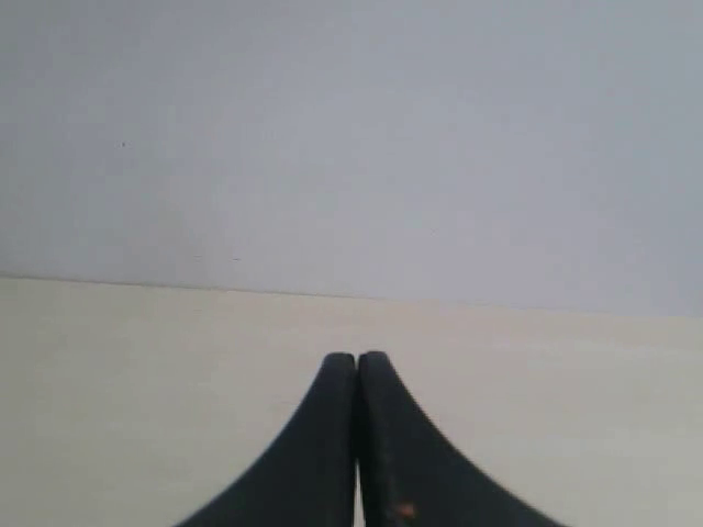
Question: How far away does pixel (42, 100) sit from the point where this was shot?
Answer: 16.8 inches

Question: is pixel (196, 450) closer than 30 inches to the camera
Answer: Yep

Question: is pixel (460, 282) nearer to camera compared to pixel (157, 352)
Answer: Nope

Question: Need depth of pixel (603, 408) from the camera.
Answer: 20.4 inches

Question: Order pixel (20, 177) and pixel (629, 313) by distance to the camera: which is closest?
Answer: Pixel (20, 177)

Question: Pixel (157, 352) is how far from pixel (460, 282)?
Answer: 12.4 inches

